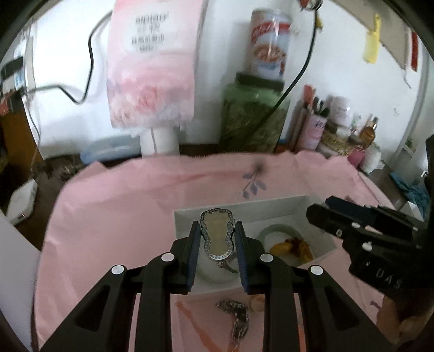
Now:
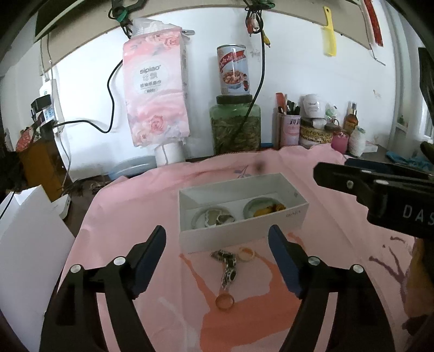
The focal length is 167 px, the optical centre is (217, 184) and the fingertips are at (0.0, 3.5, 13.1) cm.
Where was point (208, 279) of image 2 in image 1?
[214, 335]
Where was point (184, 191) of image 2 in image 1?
[180, 211]
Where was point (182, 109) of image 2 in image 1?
[188, 82]
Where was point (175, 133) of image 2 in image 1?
[172, 115]
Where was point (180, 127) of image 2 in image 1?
[182, 107]
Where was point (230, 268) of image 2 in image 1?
[241, 323]
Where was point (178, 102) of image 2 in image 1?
[185, 72]
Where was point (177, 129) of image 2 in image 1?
[177, 109]
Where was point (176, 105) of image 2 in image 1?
[180, 74]
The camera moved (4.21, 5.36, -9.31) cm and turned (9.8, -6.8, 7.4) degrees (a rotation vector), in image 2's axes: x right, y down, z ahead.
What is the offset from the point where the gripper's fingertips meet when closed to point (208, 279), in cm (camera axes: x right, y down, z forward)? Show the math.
Match in image 1: (214, 335)
Lens distortion: too large to triangulate
Estimated depth ≈ 18.2 cm
Right of the camera ≈ -1.1 cm
Down from the camera ≈ 11.9 cm
Offset = (right, down, depth) − fingertips = (-1.1, 11.9, 18.2) − (0.0, 3.5, 13.1) = (-1.1, 8.4, 5.1) cm
Between the fingers? no
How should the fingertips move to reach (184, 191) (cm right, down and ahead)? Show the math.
Match in image 1: (180, 211)
Lens distortion: small
Corrected for the turn = (180, 211) rotated by (-9.8, 6.8, -7.4) degrees = (205, 244)
Shift in y = 244 − 191 = 53 px
Pixels from centre = 244 − 184 = 60 px
Depth = (focal length × move down − pixels from centre × move ahead) / shift = (167 × 5.36 − 60 × (-9.31)) / 53 = (895.12 − (-558.6)) / 53 = 1453.72 / 53 = 27.4 cm
Right of the camera ≈ -5.6 cm
Down from the camera ≈ 1.2 cm
Offset = (right, down, depth) − fingertips = (-5.6, 1.2, 27.4) − (0.0, 3.5, 13.1) = (-5.6, -2.3, 14.3) cm
Between the fingers? no
